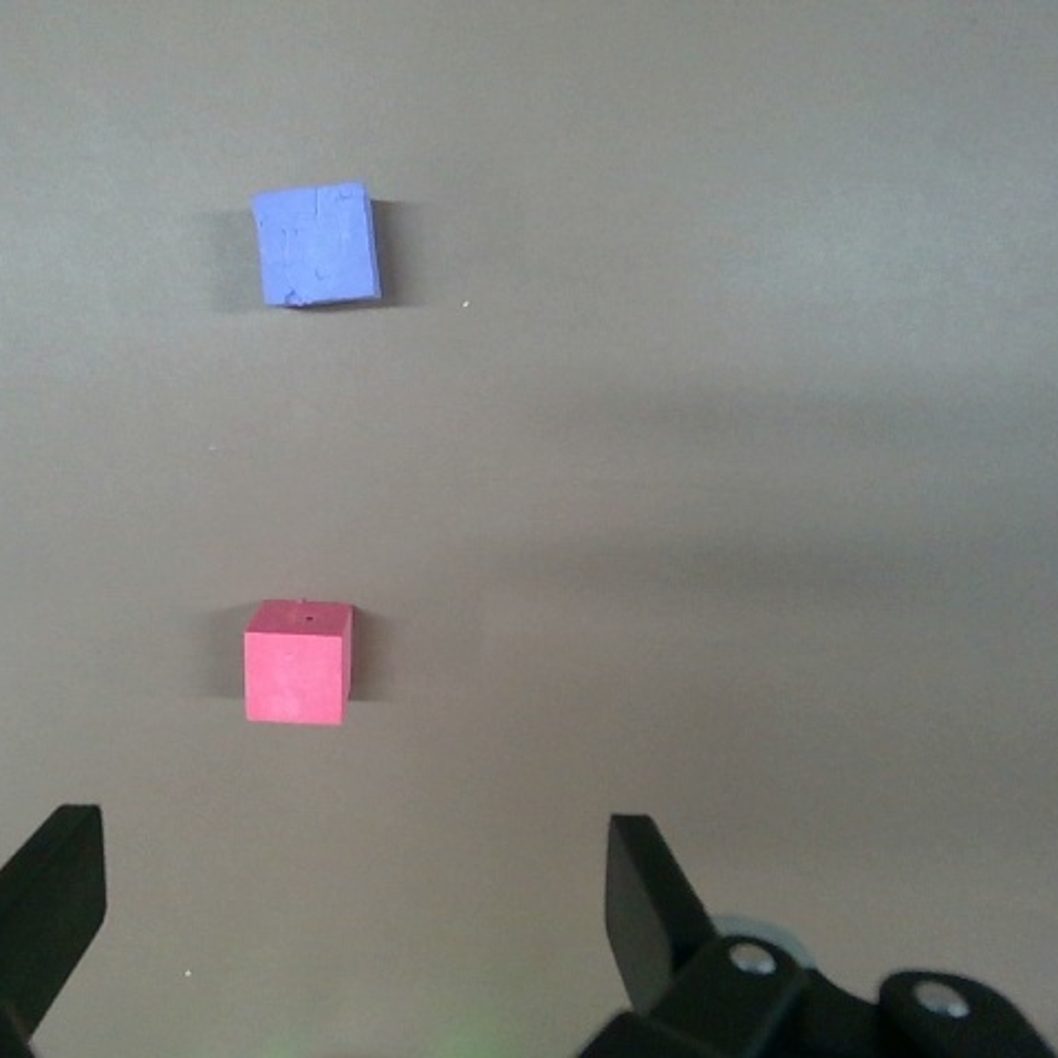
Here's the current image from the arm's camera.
Input: Where along the depth axis is the red-pink cube at (298, 664), counting from the camera?
A) 521 mm
B) 276 mm
Output: A) 521 mm
Input: Edge to edge, how wide is the purple cube at (318, 245)?
A) 109 mm
B) 40 mm
C) 24 mm
D) 66 mm
Output: D) 66 mm
Input: What's the camera's distance to the purple cube at (318, 245)?
A) 930 mm
B) 227 mm
C) 460 mm
D) 1883 mm
Output: C) 460 mm
Input: What distance separates the purple cube at (318, 245) from the red-pink cube at (298, 664)?
A) 129 mm
B) 243 mm
Output: B) 243 mm
